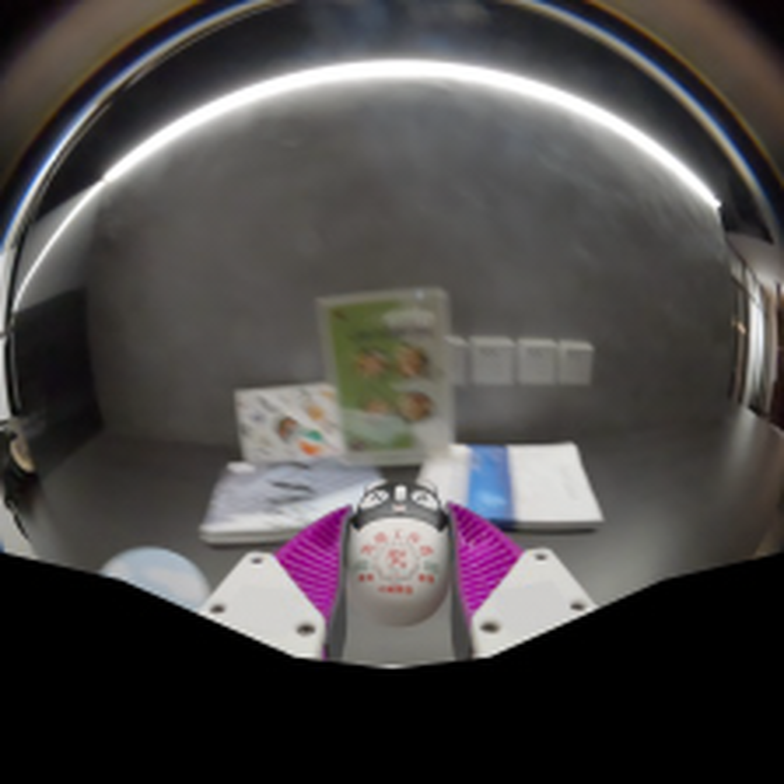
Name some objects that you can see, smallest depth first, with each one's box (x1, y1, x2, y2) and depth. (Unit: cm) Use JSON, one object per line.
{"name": "white blue book", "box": [420, 444, 602, 532], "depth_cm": 44.9}
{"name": "green framed picture", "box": [318, 287, 455, 466], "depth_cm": 52.9}
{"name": "white wall socket", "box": [556, 340, 595, 385], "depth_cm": 58.9}
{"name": "white wall socket", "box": [518, 340, 556, 385], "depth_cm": 59.1}
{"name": "white wall socket", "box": [469, 336, 514, 385], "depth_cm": 59.1}

